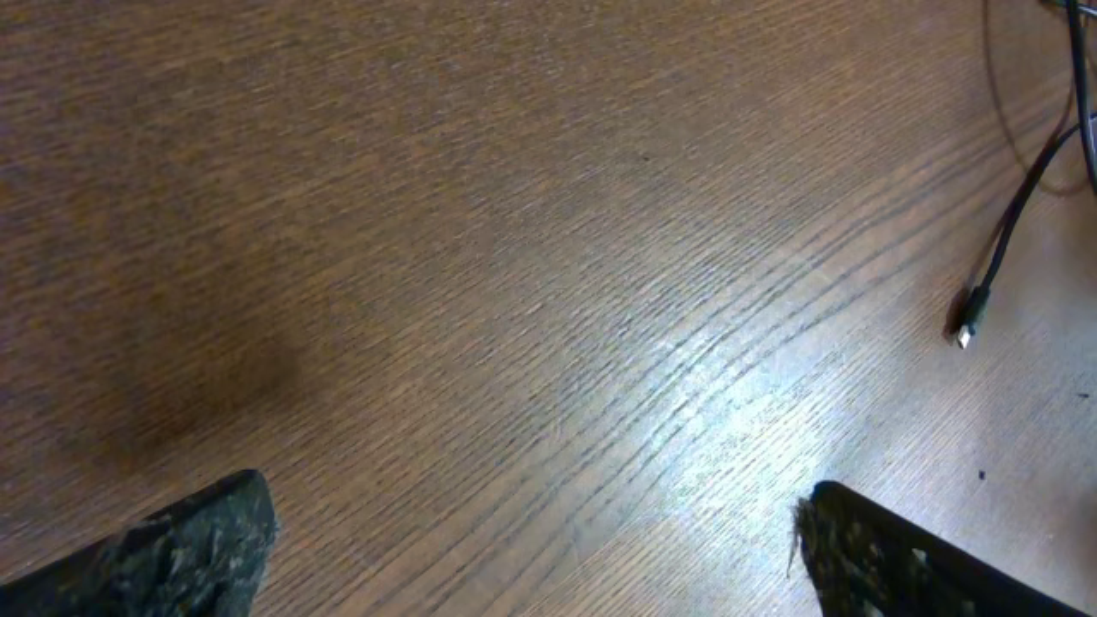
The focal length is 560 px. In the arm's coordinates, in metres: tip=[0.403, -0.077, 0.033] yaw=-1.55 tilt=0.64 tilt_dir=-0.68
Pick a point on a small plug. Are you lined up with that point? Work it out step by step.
Small plug: pixel (981, 293)
Where the gripper would land, going straight down: (465, 449)
Error right in the picture ≈ 0.228 m
Error up in the picture ≈ 0.044 m
Picture right, in the arm's axes = (cos(yaw), sin(yaw)) = (cos(-1.55), sin(-1.55)) = (0.021, -1.000)
Picture up, in the arm's axes = (-sin(yaw), cos(yaw)) = (1.000, 0.021)
Move = error right × picture right + error up × picture up = 0.228 × (0.021, -1.000) + 0.044 × (1.000, 0.021) = (0.049, -0.227) m
Target = tip + move = (0.403, -0.077) + (0.049, -0.227) = (0.452, -0.304) m
Length of the move = √(0.049² + (-0.227)²) = 0.232 m
Lined up (within 0.02 m)? 0.232 ≥ 0.02, so no
